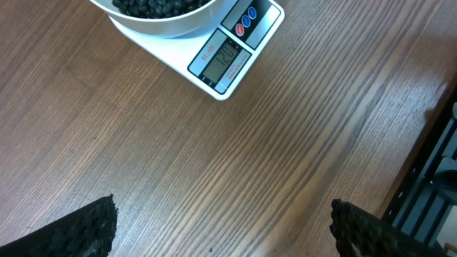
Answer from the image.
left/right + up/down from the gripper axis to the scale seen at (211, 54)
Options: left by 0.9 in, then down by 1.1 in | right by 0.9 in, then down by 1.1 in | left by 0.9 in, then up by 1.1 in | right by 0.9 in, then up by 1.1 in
left by 0.9 in, then up by 1.1 in

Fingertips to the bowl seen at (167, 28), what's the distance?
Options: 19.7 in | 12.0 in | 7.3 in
7.3 in

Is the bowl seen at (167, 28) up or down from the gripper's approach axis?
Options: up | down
up

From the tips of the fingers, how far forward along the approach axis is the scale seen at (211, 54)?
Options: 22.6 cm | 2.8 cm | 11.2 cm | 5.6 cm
22.6 cm

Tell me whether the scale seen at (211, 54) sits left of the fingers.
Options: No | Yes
Yes

